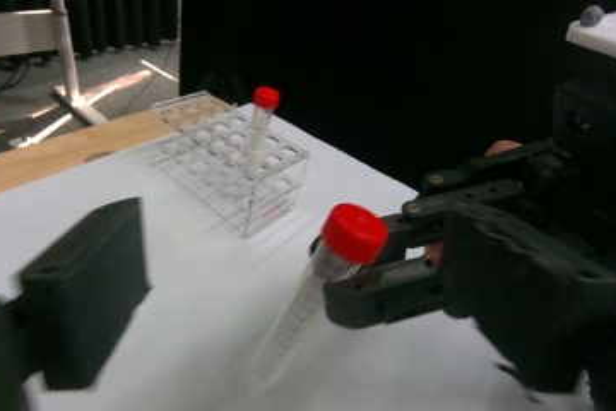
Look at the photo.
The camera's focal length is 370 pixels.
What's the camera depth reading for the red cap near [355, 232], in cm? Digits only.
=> 12.1
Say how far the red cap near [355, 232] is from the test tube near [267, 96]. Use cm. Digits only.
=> 22.7
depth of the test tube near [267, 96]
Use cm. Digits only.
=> 32.2
